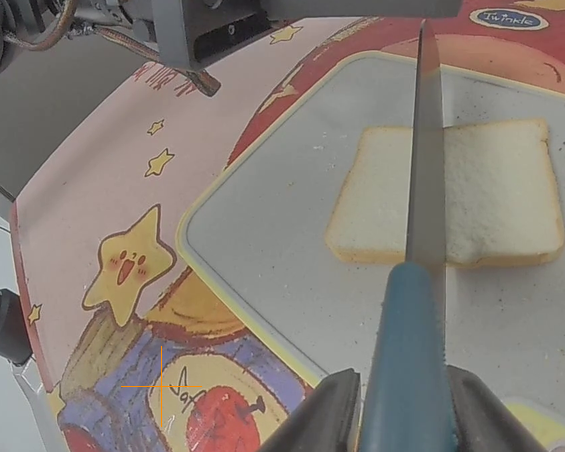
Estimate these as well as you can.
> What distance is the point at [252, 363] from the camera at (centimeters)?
The depth is 16.0 cm.
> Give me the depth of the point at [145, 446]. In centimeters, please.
Somewhere near 16.5 cm.
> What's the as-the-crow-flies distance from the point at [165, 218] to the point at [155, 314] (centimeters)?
That's roughly 7.0 cm.
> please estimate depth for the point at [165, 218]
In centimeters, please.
Somewhere near 24.8 cm.
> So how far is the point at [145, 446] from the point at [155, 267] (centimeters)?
Roughly 10.3 cm in a straight line.
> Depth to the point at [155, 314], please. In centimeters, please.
That's 20.6 cm.
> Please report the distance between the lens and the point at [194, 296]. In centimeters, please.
Roughly 19.8 cm.
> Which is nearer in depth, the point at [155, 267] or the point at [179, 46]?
The point at [179, 46], I think.
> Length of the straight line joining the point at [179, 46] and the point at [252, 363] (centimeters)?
My estimate is 13.1 cm.
